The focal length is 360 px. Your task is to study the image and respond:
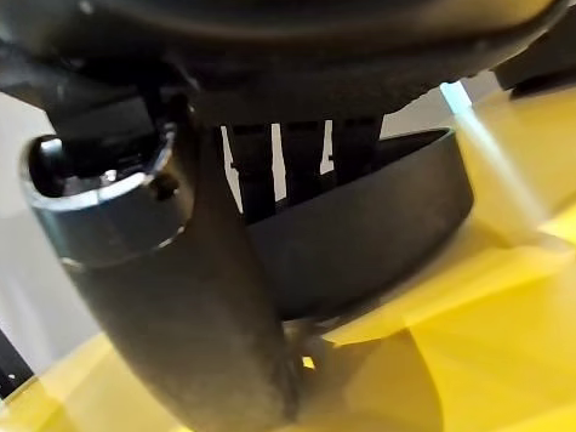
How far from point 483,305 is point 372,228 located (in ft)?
0.123

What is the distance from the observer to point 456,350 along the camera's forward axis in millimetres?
98

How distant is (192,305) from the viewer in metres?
0.066

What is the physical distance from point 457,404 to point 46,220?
0.304 ft

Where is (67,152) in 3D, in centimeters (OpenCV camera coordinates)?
(-3.7, -1.1, 6.0)

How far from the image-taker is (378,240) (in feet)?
0.406

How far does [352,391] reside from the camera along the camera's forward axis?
0.320ft

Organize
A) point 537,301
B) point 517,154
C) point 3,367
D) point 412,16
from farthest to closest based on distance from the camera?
point 3,367 > point 517,154 > point 537,301 > point 412,16

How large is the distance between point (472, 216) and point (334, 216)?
0.065 metres

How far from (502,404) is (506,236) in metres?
0.067

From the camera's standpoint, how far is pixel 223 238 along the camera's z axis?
0.067 m

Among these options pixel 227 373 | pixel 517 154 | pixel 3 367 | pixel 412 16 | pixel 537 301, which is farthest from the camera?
pixel 3 367

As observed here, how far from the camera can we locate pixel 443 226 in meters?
0.132

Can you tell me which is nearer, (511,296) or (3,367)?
(511,296)

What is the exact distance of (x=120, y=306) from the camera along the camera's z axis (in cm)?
6.5

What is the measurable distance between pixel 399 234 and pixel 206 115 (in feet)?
0.273

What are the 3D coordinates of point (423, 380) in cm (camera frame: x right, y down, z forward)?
(3.3, 4.0, 9.2)

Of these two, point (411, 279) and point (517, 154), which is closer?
point (411, 279)

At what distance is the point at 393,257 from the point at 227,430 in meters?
0.074

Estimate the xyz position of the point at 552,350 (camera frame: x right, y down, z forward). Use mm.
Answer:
(59, 30, 87)

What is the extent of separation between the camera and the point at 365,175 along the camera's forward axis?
0.125m

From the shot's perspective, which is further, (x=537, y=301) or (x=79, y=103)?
(x=537, y=301)

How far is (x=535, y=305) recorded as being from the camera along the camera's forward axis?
4.04 inches
